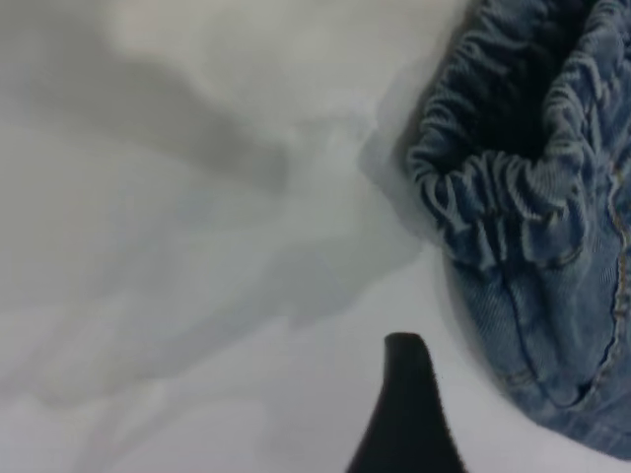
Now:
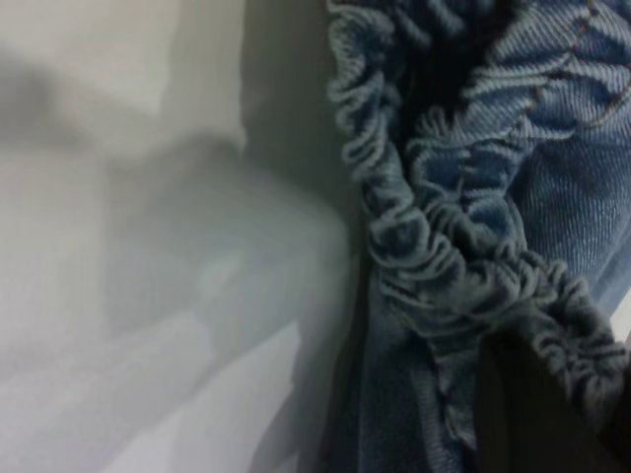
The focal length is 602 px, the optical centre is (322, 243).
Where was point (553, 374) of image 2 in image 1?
on the gripper
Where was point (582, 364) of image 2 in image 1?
on the gripper
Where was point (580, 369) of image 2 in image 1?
on the gripper
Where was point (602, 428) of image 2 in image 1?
on the gripper
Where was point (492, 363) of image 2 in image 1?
on the gripper
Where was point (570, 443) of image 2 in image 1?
on the gripper
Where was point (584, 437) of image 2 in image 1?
on the gripper
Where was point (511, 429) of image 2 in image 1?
on the gripper
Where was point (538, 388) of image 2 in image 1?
on the gripper
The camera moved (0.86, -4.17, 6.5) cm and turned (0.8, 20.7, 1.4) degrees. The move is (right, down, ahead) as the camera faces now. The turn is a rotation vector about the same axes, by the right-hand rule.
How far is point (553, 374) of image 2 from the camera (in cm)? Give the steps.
Match in image 1: it moves with the camera, so can't triangulate
Depth by eye ≈ 11.3 cm
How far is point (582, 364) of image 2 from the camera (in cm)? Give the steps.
Match in image 1: it moves with the camera, so can't triangulate
Depth by eye ≈ 11.4 cm
